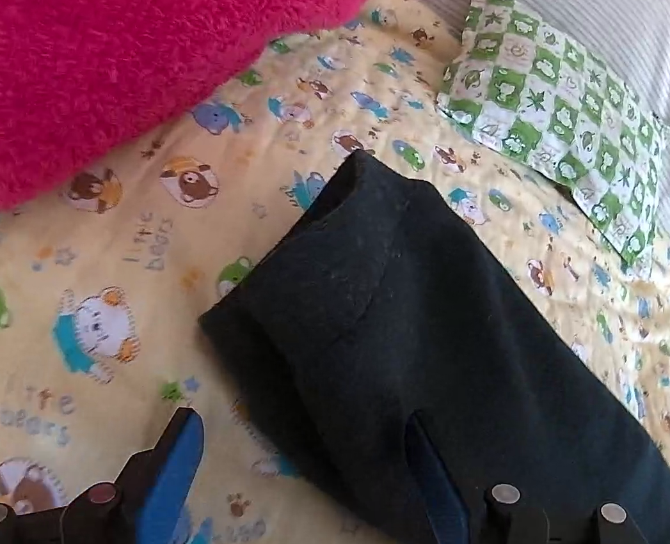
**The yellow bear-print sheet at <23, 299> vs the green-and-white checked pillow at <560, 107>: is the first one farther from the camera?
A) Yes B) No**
B

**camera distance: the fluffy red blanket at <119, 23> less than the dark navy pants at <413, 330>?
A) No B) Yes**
B

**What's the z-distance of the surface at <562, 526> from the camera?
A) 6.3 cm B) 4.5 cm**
A

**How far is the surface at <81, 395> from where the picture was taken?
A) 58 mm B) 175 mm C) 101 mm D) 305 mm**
C

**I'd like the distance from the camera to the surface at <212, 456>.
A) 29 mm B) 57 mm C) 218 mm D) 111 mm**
D

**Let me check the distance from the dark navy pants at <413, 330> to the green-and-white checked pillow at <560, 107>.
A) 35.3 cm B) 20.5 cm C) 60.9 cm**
A

